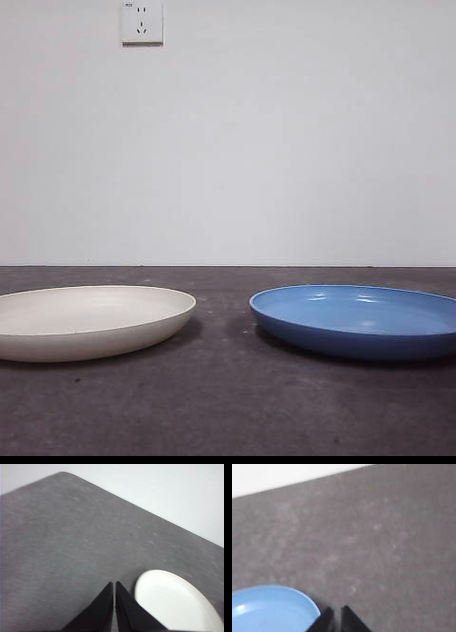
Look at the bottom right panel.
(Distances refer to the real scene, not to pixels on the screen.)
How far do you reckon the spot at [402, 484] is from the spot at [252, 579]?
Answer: 317 millimetres.
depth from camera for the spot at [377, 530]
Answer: 481 millimetres.
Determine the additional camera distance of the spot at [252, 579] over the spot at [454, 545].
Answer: 61 millimetres.
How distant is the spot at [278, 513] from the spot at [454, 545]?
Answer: 360 millimetres.
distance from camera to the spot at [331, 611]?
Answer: 117 millimetres.
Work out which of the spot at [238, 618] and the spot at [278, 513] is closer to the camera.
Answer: The spot at [238, 618].
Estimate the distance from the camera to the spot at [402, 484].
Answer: 592 millimetres.
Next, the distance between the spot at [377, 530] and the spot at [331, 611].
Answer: 372 millimetres.
